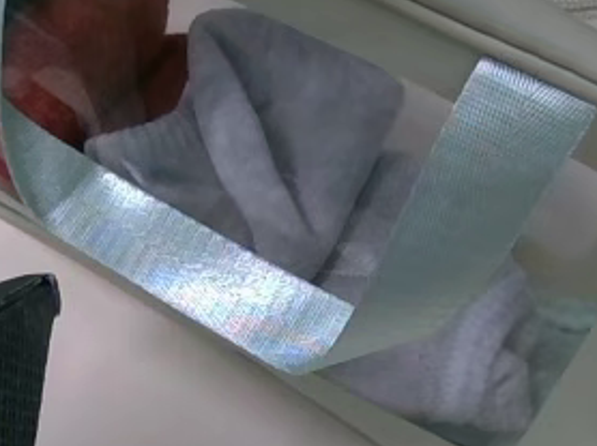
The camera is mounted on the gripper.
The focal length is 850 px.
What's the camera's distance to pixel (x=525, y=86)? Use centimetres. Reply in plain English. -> Pixel (x=525, y=86) has a depth from the camera of 15.6 centimetres.
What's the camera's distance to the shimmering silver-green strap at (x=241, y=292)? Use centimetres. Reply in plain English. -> The shimmering silver-green strap at (x=241, y=292) has a depth from the camera of 22.7 centimetres.
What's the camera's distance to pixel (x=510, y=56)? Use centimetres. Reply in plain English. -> Pixel (x=510, y=56) has a depth from the camera of 15.5 centimetres.
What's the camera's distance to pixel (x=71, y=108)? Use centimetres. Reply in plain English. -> Pixel (x=71, y=108) has a depth from the camera of 25.1 centimetres.
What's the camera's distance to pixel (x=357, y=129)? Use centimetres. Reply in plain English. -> Pixel (x=357, y=129) has a depth from the camera of 26.1 centimetres.
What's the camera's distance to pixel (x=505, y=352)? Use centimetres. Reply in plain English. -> Pixel (x=505, y=352) has a depth from the camera of 21.2 centimetres.
